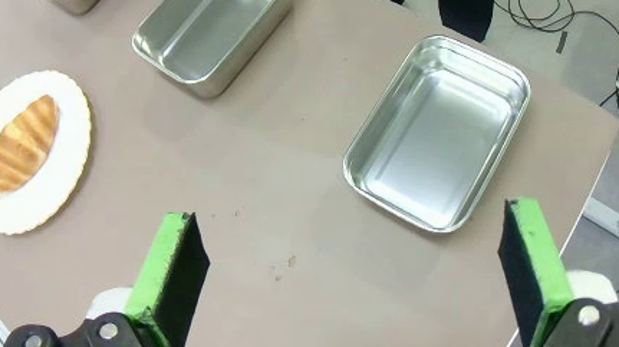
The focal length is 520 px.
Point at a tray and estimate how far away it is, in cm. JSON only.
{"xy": [424, 158], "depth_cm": 52.2}
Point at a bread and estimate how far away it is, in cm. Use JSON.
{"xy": [25, 141], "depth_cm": 55.4}
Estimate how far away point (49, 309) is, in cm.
50.1
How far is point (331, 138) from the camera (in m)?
0.55
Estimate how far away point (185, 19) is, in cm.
63.3
